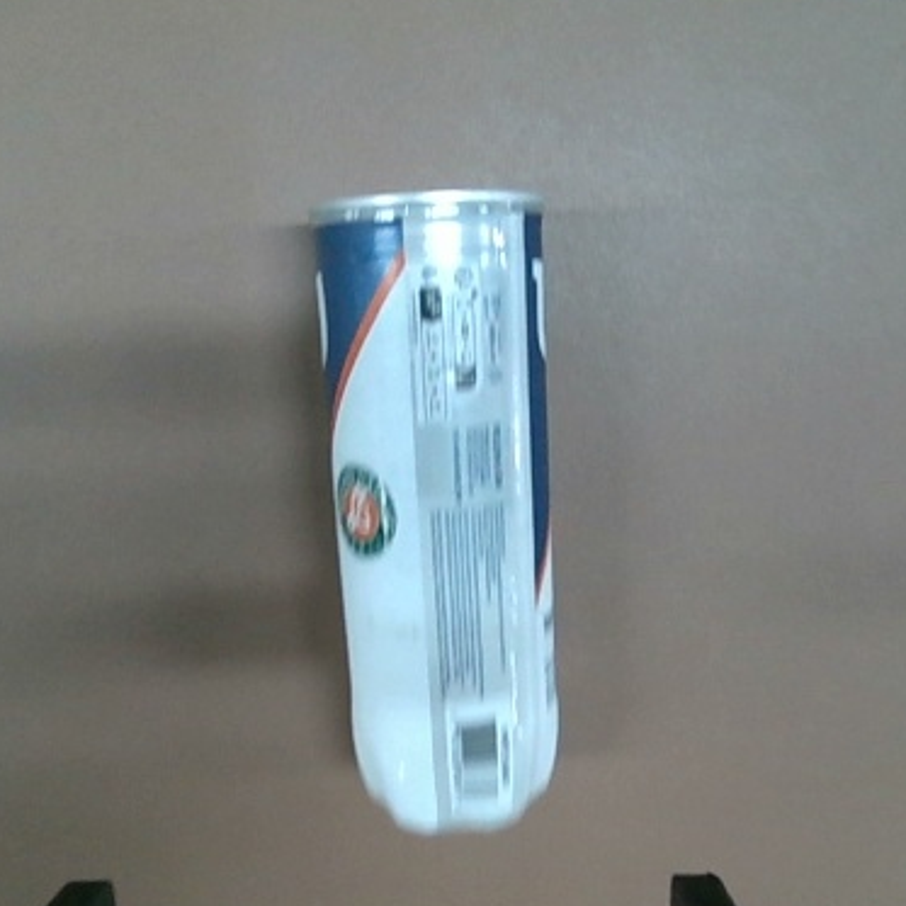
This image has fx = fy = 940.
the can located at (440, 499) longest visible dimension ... 0.210 m.
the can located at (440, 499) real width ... 0.071 m.
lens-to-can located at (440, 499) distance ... 0.296 m.
